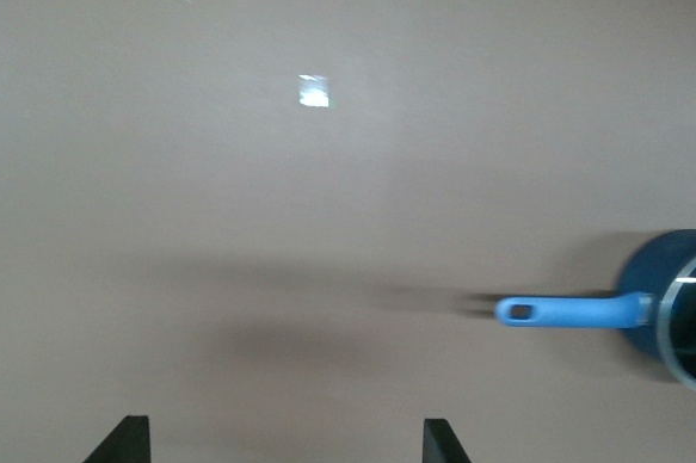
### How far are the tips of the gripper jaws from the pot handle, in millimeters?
372 mm.

